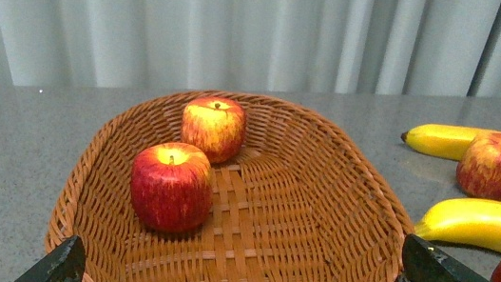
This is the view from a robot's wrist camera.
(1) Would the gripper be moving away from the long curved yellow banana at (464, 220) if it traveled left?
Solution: Yes.
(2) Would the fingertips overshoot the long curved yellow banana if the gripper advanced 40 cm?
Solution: Yes.
